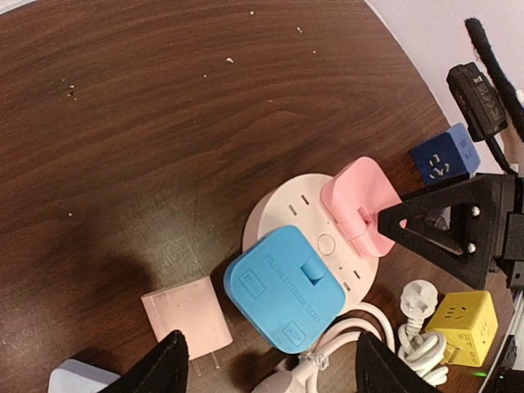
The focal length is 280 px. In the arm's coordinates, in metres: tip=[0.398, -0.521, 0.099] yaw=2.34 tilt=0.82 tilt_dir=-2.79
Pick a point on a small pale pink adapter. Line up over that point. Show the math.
Small pale pink adapter: pixel (187, 315)
Going straight down, the gripper lands at: (228, 326)
Error right in the picture ≈ -0.025 m
Error up in the picture ≈ 0.006 m
Picture right, in the arm's axes = (cos(yaw), sin(yaw)) = (cos(2.34), sin(2.34)) = (-0.696, 0.718)
Picture up, in the arm's axes = (-sin(yaw), cos(yaw)) = (-0.718, -0.696)
Move = error right × picture right + error up × picture up = -0.025 × (-0.696, 0.718) + 0.006 × (-0.718, -0.696) = (0.013, -0.022) m
Goal = tip + move = (0.398, -0.521) + (0.013, -0.022) = (0.411, -0.543) m
Distance to move = √(0.013² + (-0.022)²) = 0.026 m
Lined up to begin with (within 0.02 m)? 0.026 ≥ 0.02, so no
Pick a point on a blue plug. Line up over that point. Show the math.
Blue plug: pixel (282, 286)
Going straight down, the gripper lands at: (228, 326)
Error right in the picture ≈ 0.024 m
Error up in the picture ≈ 0.024 m
Picture right, in the arm's axes = (cos(yaw), sin(yaw)) = (cos(2.34), sin(2.34)) = (-0.696, 0.718)
Picture up, in the arm's axes = (-sin(yaw), cos(yaw)) = (-0.718, -0.696)
Move = error right × picture right + error up × picture up = 0.024 × (-0.696, 0.718) + 0.024 × (-0.718, -0.696) = (-0.034, 0.001) m
Goal = tip + move = (0.398, -0.521) + (-0.034, 0.001) = (0.364, -0.520) m
Distance to move = √((-0.034)² + 0.001²) = 0.034 m
Lined up to begin with (within 0.02 m)? 0.034 ≥ 0.02, so no
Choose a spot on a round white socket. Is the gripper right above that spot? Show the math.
Round white socket: pixel (282, 209)
Going straight down, the gripper lands at: (228, 326)
Error right in the picture ≈ 0.031 m
Error up in the picture ≈ 0.073 m
Picture right, in the arm's axes = (cos(yaw), sin(yaw)) = (cos(2.34), sin(2.34)) = (-0.696, 0.718)
Picture up, in the arm's axes = (-sin(yaw), cos(yaw)) = (-0.718, -0.696)
Move = error right × picture right + error up × picture up = 0.031 × (-0.696, 0.718) + 0.073 × (-0.718, -0.696) = (-0.074, -0.029) m
Goal = tip + move = (0.398, -0.521) + (-0.074, -0.029) = (0.324, -0.550) m
Distance to move = √((-0.074)² + (-0.029)²) = 0.079 m
Lined up (within 0.02 m)? 0.079 ≥ 0.02, so no
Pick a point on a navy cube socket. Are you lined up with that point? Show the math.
Navy cube socket: pixel (444, 155)
Going straight down, the gripper lands at: (228, 326)
Error right in the picture ≈ 0.225 m
Error up in the picture ≈ 0.152 m
Picture right, in the arm's axes = (cos(yaw), sin(yaw)) = (cos(2.34), sin(2.34)) = (-0.696, 0.718)
Picture up, in the arm's axes = (-sin(yaw), cos(yaw)) = (-0.718, -0.696)
Move = error right × picture right + error up × picture up = 0.225 × (-0.696, 0.718) + 0.152 × (-0.718, -0.696) = (-0.266, 0.056) m
Goal = tip + move = (0.398, -0.521) + (-0.266, 0.056) = (0.132, -0.465) m
Distance to move = √((-0.266)² + 0.056²) = 0.272 m
Lined up (within 0.02 m)? 0.272 ≥ 0.02, so no
